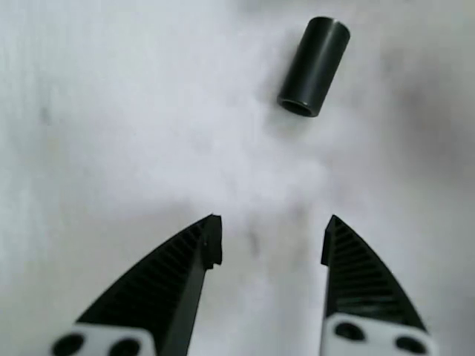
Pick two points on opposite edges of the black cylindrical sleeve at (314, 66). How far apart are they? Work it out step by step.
True size ~ 1.7 cm
Endpoints: (294, 58), (334, 74)
Size in pixels = sqrt((334 - 294)**2 + (74 - 58)**2) = 43 px
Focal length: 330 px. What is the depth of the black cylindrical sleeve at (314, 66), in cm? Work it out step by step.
Distance from the camera = focal length * true size / size in pixels = 330 * 1.7 / 43 = 13.0 cm
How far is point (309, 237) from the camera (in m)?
0.137
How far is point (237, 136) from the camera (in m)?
0.147
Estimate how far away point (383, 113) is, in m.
0.139
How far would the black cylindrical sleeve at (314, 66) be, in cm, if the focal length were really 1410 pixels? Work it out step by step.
Distance from the camera = focal length * true size / size in pixels = 1410 * 1.7 / 43 = 55.7 cm
